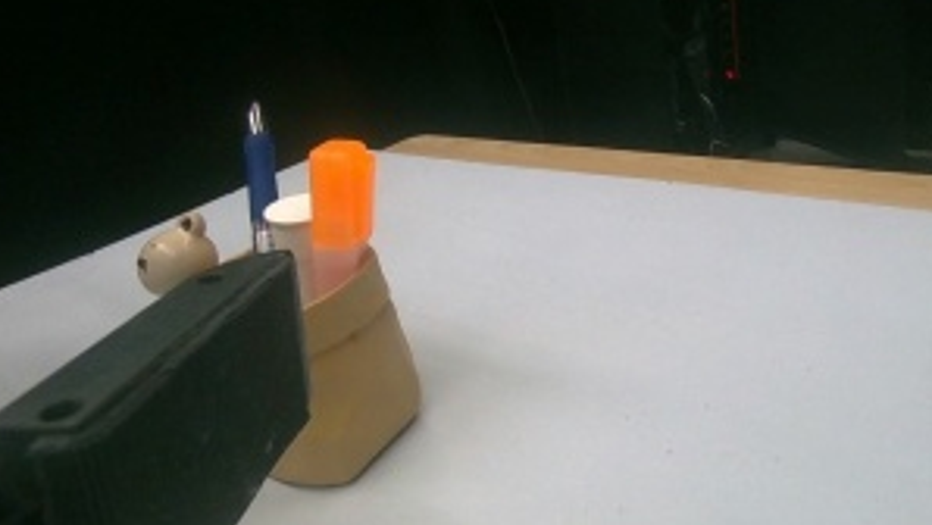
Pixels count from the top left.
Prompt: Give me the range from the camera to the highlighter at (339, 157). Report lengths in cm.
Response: 23.9 cm

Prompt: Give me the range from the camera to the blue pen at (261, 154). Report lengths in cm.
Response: 29.1 cm

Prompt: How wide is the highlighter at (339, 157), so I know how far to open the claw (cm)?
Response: 2.0 cm

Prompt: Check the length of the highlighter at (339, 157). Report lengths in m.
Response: 0.051 m

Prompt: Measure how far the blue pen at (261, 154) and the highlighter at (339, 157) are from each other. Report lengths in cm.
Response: 7.3 cm

